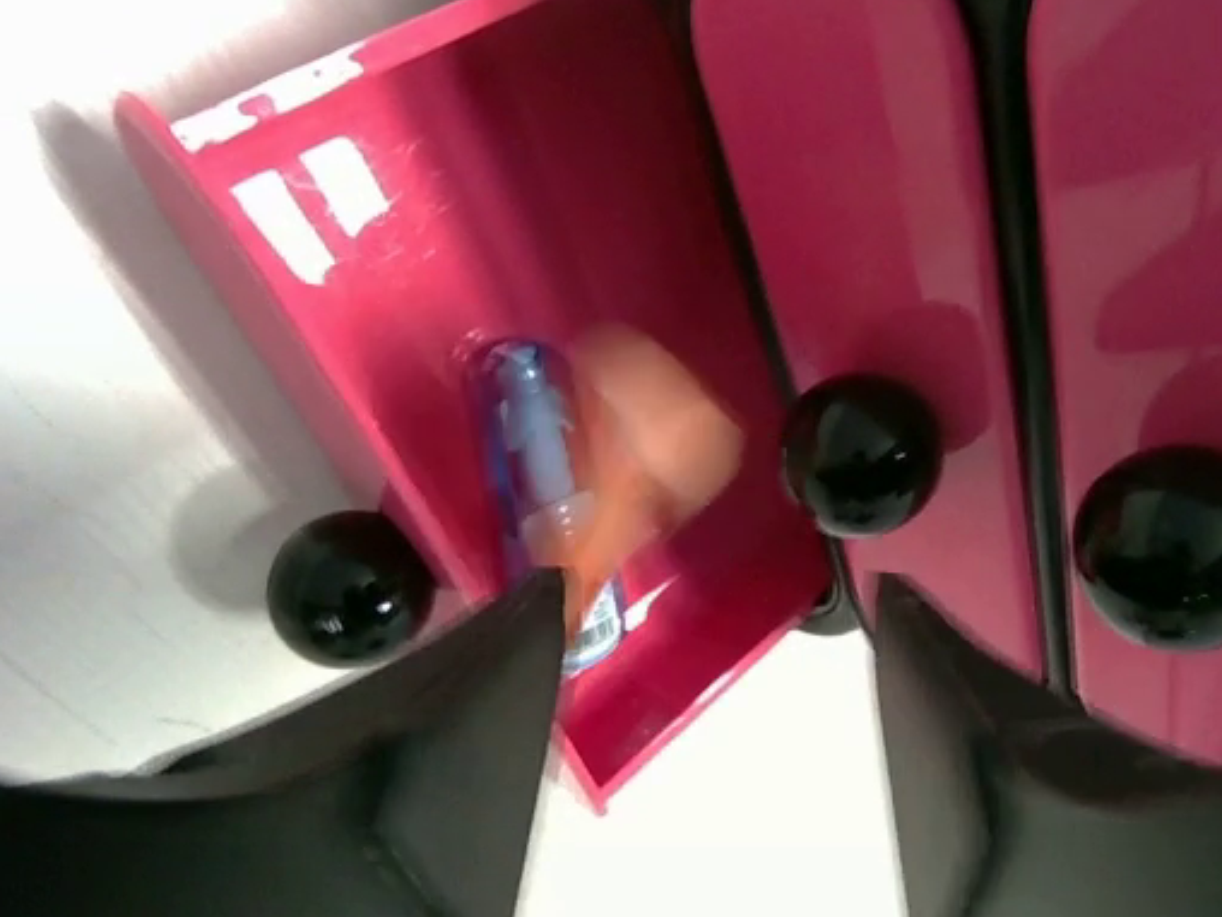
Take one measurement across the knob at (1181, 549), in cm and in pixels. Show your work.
Actual size ≈ 2.9 cm
Edges: (1181, 448), (1181, 648)
Size in pixels = 648 - 448 = 200 px
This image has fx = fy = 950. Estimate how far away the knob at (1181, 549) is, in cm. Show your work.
Depth = focal length · actual size / size in pixels = 950 · 2.9 / 200 = 13.8 cm
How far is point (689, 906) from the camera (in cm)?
34.6
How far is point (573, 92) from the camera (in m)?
0.19
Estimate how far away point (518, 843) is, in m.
0.12
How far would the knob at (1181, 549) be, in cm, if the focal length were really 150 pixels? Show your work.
Depth = focal length · actual size / size in pixels = 150 · 2.9 / 200 = 2.2 cm
